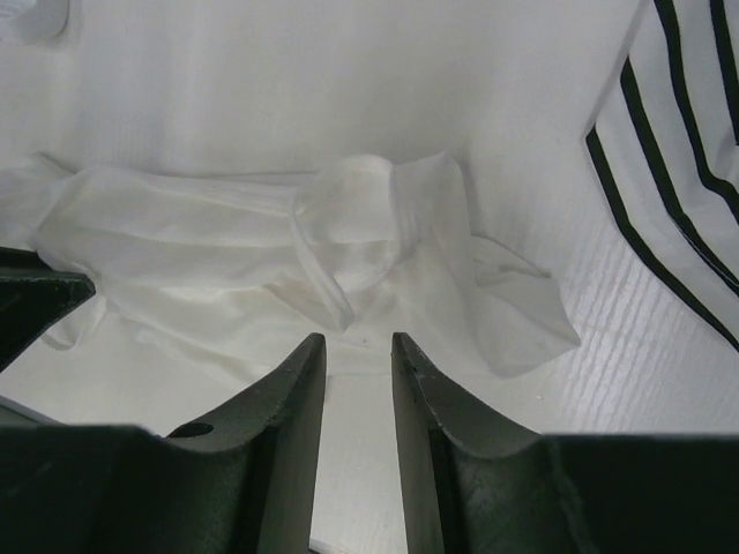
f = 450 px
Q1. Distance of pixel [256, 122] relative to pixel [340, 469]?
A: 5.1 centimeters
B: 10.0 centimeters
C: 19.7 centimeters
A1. C

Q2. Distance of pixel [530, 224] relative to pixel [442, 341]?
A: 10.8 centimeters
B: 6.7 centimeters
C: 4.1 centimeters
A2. B

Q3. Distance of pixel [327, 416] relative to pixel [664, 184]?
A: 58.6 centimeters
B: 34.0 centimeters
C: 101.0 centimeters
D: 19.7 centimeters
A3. D

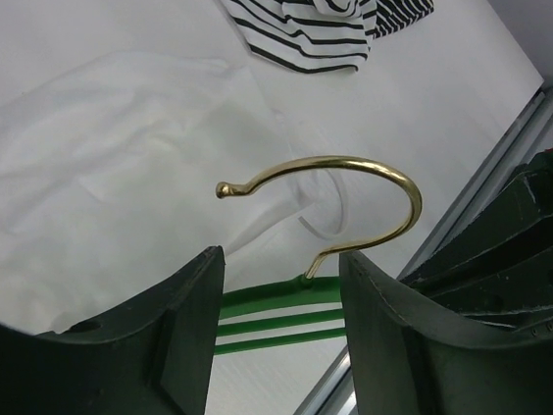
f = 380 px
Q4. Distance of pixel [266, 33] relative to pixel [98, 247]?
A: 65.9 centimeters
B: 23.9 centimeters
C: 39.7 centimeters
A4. B

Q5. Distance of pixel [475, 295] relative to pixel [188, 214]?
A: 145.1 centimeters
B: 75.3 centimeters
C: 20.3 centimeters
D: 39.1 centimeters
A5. C

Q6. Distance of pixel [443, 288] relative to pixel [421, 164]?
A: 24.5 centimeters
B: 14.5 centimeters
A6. A

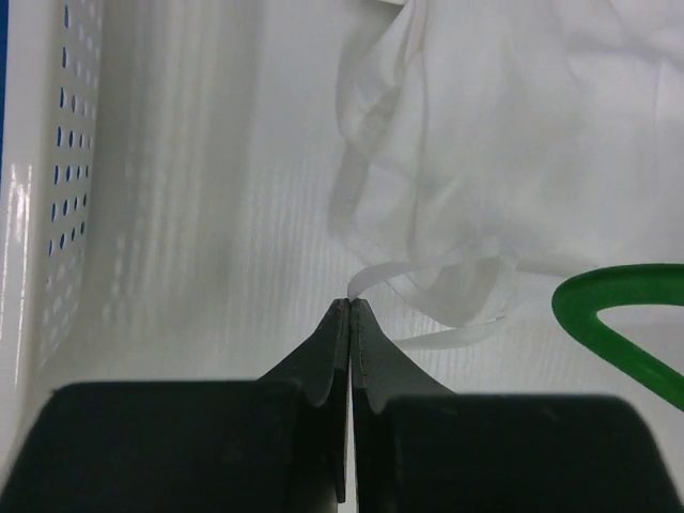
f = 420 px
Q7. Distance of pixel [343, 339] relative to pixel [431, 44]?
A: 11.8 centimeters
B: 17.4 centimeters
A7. A

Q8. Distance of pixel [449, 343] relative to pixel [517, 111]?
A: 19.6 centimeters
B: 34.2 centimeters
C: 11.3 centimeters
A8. C

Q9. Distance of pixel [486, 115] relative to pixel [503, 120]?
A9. 0.9 centimeters

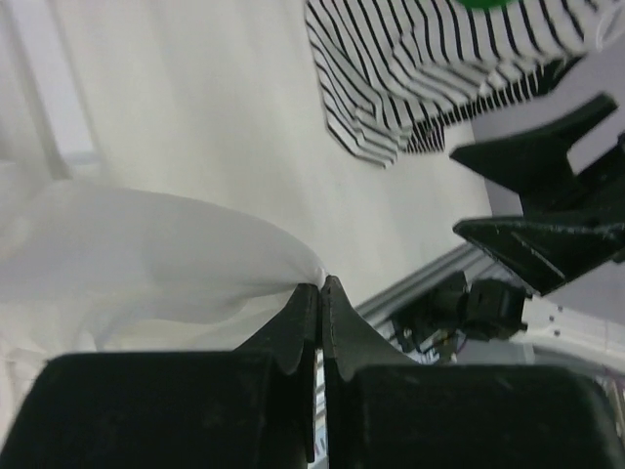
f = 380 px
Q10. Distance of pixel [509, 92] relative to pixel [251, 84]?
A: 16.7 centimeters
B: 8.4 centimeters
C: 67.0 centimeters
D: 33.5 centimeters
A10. D

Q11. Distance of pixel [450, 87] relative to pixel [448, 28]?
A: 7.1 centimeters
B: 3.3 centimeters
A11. A

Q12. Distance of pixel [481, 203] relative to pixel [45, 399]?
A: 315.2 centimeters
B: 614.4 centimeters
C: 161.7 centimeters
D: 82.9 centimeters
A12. D

